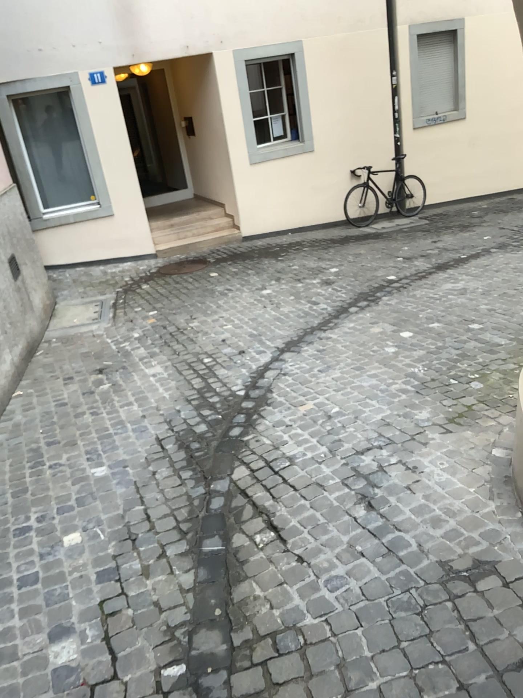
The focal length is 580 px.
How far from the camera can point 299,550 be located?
2383 mm

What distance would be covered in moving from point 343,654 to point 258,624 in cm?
33

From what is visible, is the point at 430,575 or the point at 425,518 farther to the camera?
the point at 425,518

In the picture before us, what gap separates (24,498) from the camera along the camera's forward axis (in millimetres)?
3072

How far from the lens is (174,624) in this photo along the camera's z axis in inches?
84.0

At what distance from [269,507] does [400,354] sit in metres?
1.97

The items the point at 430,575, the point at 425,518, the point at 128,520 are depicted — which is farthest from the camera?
the point at 128,520

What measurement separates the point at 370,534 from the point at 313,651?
0.60 m

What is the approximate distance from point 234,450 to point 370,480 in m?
0.86

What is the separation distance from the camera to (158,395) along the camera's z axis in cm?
415

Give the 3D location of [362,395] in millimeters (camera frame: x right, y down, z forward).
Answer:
(640, 339, 3672)

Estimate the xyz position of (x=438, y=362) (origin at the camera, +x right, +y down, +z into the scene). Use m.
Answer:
(1.24, 0.15, 4.07)

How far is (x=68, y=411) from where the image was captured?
4066 mm

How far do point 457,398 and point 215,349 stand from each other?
6.93ft

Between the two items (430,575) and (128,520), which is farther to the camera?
(128,520)

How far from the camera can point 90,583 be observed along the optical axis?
7.85 feet

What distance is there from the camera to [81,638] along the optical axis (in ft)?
6.98

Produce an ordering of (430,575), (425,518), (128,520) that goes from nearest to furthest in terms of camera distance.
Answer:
1. (430,575)
2. (425,518)
3. (128,520)

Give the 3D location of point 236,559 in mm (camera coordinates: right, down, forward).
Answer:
(-96, 901, 2424)

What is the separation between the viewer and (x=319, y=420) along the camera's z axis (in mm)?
3443

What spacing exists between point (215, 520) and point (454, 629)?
1177mm

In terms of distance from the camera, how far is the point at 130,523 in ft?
9.06
